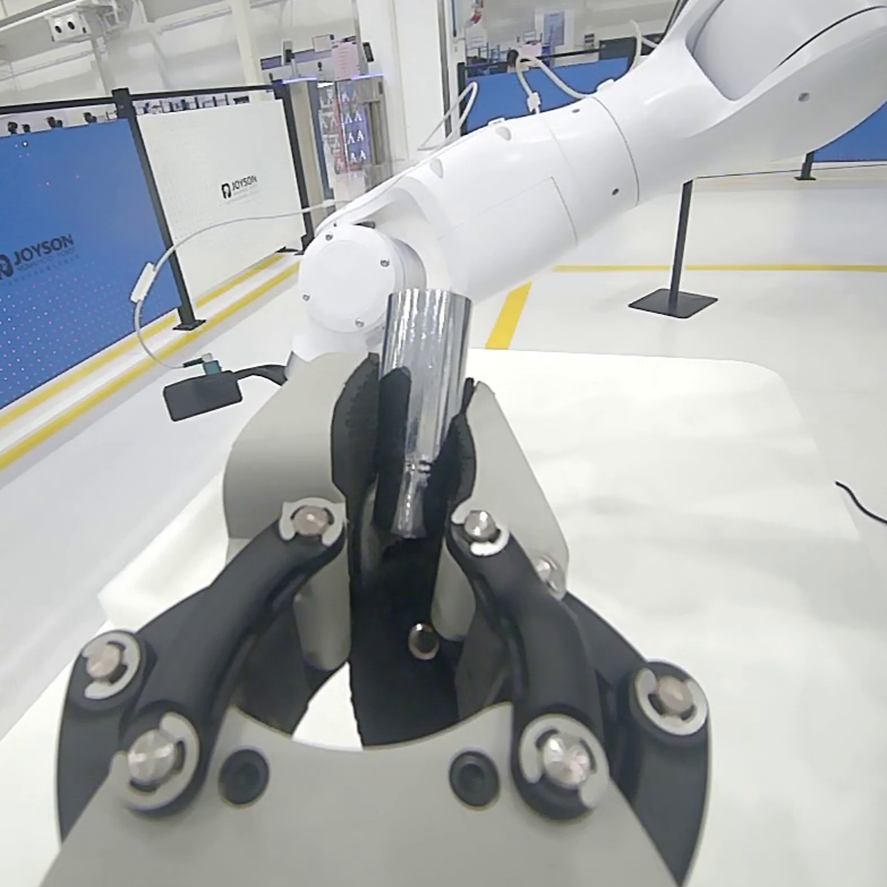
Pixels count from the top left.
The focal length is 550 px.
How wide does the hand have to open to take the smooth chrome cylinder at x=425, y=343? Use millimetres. 16 mm
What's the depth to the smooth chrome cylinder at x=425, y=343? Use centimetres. 12.1 cm
